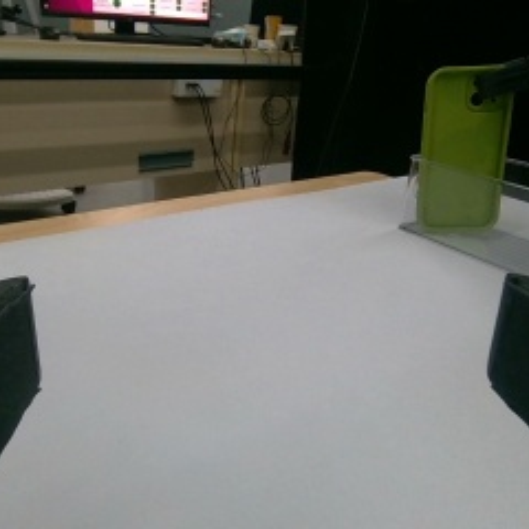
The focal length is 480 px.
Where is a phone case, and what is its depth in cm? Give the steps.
Location: (466, 120)
Opposite edges: (458, 228), (471, 67)
Size in the image = sqrt((471 - 458)**2 + (228 - 67)**2) = 162 px
Real size ~ 15.0 cm
Depth = focal length * real size / size in the image = 480 * 15.0 / 162 = 44.4 cm
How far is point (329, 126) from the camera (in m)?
1.390
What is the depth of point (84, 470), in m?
0.195
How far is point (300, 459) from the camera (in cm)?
20.7
